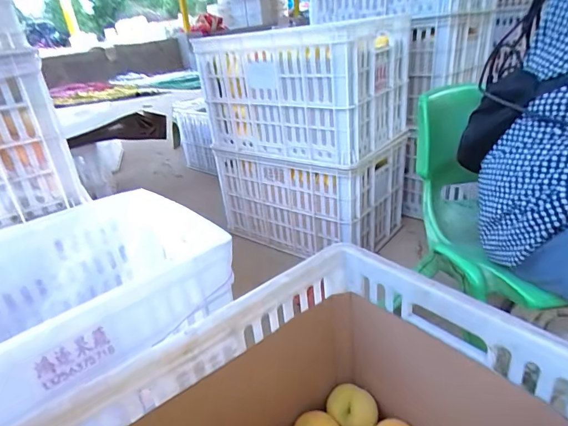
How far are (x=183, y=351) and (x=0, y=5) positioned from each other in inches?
25.40

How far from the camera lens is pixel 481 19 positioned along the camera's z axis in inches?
42.78

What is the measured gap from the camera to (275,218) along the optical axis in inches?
43.00

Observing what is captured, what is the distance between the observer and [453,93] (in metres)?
0.70

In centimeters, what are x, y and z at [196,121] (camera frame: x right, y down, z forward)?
(-40.6, -42.4, 174.3)

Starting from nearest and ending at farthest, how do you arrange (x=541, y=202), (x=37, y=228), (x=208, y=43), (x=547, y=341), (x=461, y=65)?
(x=547, y=341)
(x=541, y=202)
(x=37, y=228)
(x=208, y=43)
(x=461, y=65)

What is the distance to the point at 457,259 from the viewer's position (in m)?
0.59

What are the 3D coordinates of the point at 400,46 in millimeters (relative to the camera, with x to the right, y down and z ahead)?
(301, -430, 968)

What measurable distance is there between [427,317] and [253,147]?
70.7 centimetres

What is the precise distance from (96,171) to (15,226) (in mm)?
760

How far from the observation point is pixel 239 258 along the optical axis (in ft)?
4.09

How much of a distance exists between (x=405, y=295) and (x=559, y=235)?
0.18m

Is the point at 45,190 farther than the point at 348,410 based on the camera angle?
Yes

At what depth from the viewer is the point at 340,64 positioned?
0.78 metres

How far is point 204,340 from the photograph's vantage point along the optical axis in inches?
16.22

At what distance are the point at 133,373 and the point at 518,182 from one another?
0.49 m

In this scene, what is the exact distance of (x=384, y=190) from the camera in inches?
40.85

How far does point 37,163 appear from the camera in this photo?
0.71m

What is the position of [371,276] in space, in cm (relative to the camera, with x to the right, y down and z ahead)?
(11.6, 8.4, 49.7)

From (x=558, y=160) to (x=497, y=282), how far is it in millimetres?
196

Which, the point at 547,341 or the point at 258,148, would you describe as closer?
the point at 547,341

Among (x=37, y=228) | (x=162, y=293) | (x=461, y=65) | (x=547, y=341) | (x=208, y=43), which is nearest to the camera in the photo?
(x=547, y=341)

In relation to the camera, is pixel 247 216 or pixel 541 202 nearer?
pixel 541 202
